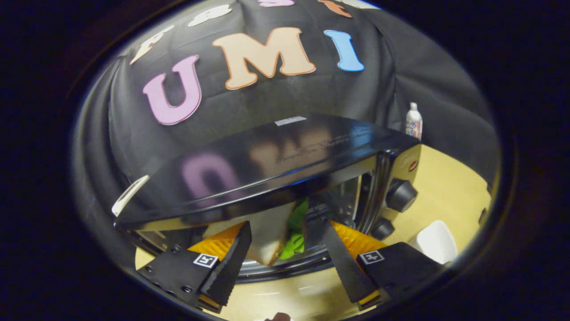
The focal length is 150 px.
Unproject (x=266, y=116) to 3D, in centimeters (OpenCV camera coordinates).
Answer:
(-8.3, -21.4, 50.9)

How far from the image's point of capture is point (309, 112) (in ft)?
1.763

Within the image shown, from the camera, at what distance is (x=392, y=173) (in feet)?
0.281

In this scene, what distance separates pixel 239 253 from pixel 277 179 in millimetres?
80

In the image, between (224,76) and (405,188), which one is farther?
(224,76)

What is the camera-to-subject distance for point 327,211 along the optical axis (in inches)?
8.35

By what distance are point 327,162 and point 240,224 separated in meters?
0.106

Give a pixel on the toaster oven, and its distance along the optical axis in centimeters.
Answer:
(267, 165), 9.9 centimeters

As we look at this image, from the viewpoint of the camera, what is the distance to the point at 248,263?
158 mm

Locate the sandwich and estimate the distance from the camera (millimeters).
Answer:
[269, 243], 128 millimeters

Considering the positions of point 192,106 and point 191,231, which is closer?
point 191,231

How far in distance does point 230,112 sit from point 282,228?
1.613 ft

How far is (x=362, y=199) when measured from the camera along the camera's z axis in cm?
11.4

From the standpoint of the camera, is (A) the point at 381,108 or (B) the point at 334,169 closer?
(B) the point at 334,169

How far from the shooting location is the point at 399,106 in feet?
2.054

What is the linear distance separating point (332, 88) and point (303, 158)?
573 mm

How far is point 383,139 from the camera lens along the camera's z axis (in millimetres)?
96

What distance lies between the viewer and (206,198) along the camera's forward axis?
0.077m

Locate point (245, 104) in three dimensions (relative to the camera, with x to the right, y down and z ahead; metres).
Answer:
(-0.157, -0.257, 0.469)

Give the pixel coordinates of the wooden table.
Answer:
(445, 191)
